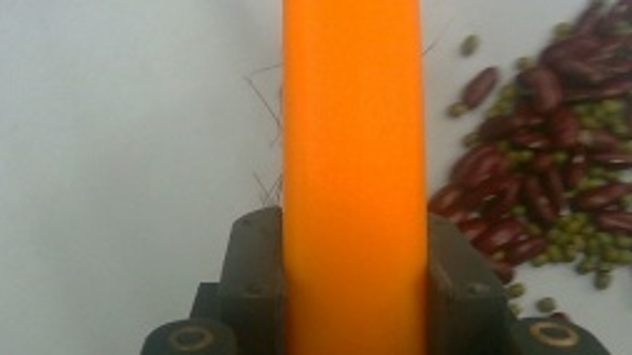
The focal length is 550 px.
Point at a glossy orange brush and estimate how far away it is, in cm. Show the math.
Location: (350, 211)
Edge pixels: (283, 260), (425, 260)
Span in the image = 425 − 283 = 142 px
Real span ≈ 2.2 cm
Depth = focal length × real span ÷ span in the image = 550 × 2.2 ÷ 142 = 8.5 cm
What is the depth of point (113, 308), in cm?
18.1
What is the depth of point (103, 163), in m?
0.189
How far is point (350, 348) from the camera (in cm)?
8.1
